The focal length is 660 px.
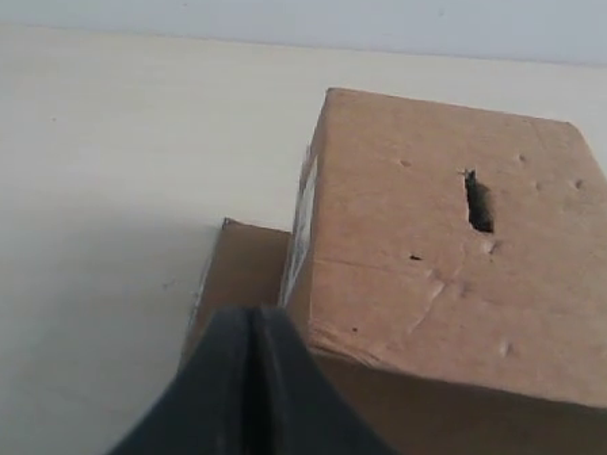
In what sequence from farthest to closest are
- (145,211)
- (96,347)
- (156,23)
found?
(156,23)
(145,211)
(96,347)

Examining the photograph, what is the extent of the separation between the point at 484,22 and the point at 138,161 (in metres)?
0.401

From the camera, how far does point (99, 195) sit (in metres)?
0.437

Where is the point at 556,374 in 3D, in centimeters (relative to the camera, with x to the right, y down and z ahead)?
(8.0, 4.6, 22.5)

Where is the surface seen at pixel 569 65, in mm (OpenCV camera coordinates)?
(278, -171, 718)

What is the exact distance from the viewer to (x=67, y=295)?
1.195ft

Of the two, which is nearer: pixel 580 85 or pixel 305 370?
pixel 305 370

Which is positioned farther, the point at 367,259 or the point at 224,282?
the point at 224,282

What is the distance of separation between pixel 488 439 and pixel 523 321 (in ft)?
0.136

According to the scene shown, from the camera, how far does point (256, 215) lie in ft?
1.457

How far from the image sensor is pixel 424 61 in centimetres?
68.1

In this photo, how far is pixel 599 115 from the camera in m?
0.633

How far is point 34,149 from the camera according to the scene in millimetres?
468

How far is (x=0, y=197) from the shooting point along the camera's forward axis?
421mm

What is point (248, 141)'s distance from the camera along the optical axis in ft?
1.698

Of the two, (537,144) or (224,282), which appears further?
(224,282)

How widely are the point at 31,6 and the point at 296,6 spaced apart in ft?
0.846

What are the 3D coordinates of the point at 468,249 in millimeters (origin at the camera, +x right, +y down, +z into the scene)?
(64, 8, 269)

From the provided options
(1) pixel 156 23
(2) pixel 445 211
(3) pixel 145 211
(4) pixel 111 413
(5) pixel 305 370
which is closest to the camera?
(5) pixel 305 370

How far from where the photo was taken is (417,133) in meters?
0.337

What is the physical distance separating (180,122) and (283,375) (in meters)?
0.456
